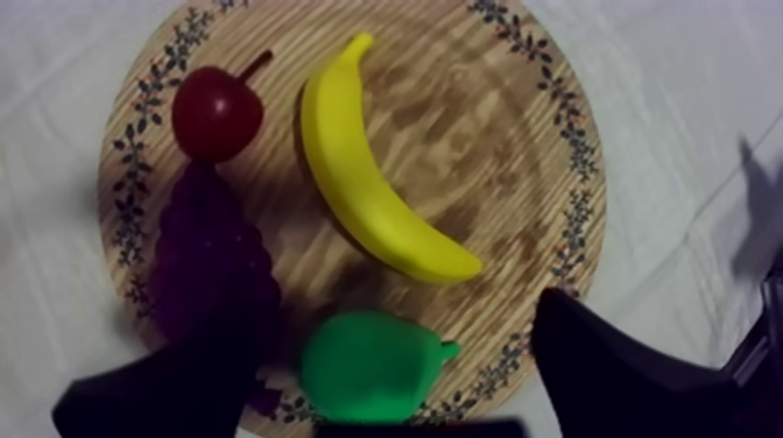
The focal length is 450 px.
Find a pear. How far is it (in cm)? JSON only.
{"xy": [367, 365], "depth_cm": 21.9}
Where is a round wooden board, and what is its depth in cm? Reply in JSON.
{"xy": [526, 153], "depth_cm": 28.6}
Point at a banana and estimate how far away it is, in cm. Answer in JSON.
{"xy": [373, 186], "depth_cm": 23.8}
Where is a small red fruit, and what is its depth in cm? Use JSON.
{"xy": [214, 113], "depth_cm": 21.2}
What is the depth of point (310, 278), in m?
0.268
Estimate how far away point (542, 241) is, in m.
0.288
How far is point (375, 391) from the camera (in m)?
0.217
